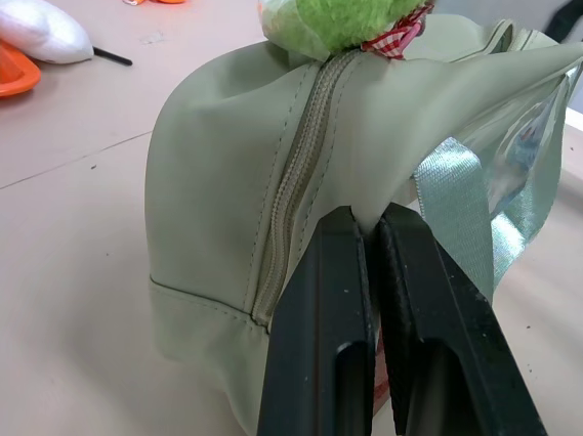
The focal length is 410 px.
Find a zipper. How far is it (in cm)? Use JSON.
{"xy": [310, 134], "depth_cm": 10.8}
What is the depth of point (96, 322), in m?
0.195
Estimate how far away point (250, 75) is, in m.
0.131
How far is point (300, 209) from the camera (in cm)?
11.4
